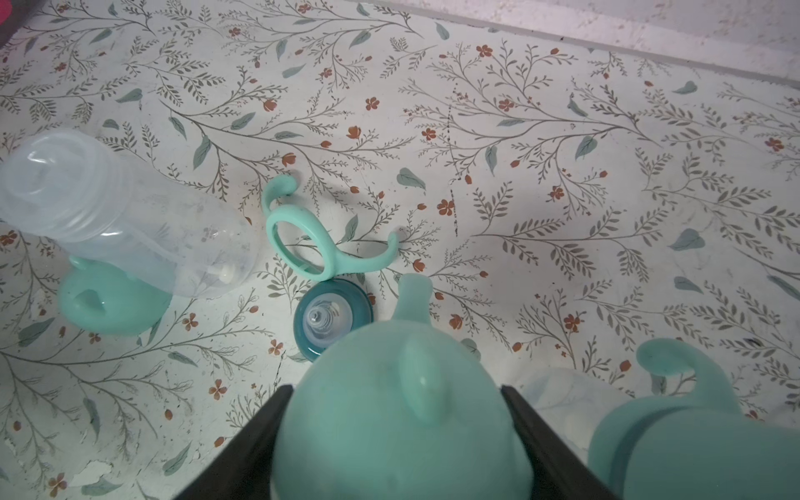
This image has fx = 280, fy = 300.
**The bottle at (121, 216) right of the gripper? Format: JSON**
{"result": false}

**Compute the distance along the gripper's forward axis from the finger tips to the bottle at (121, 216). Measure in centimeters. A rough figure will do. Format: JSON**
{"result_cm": 8}

